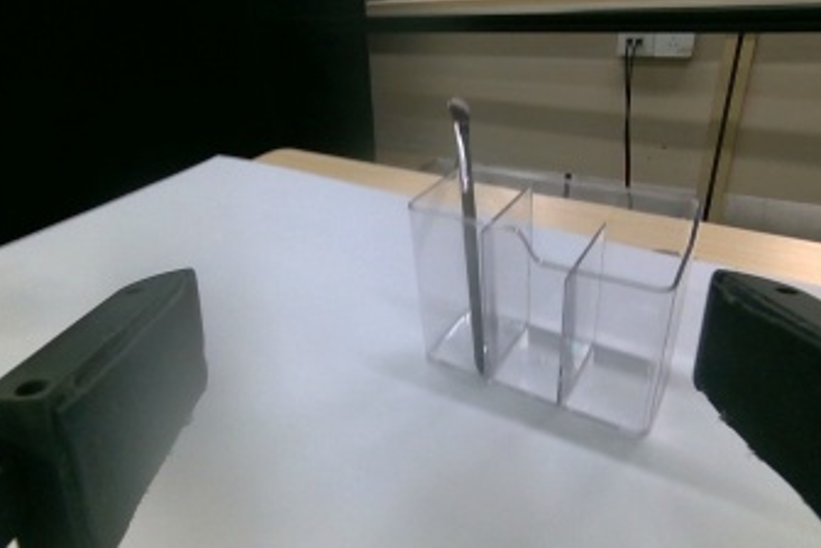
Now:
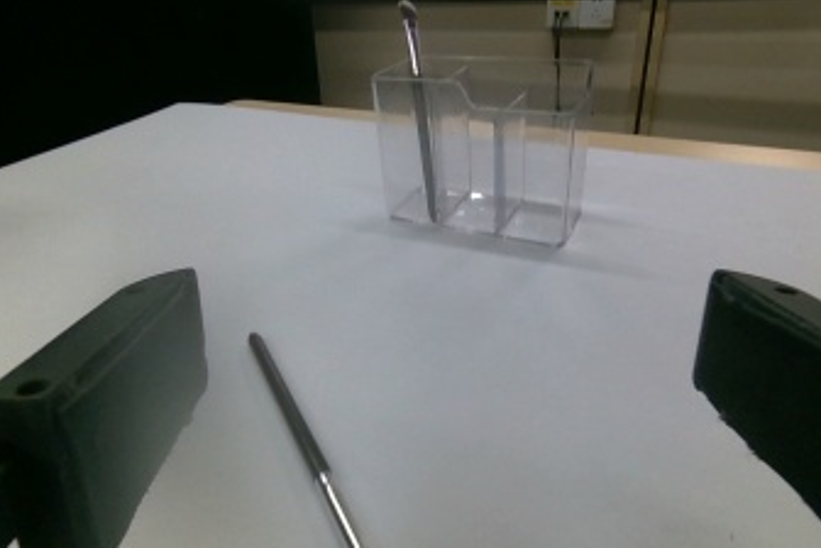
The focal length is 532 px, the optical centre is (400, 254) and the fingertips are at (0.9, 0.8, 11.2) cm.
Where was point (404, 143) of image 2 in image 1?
[447, 262]
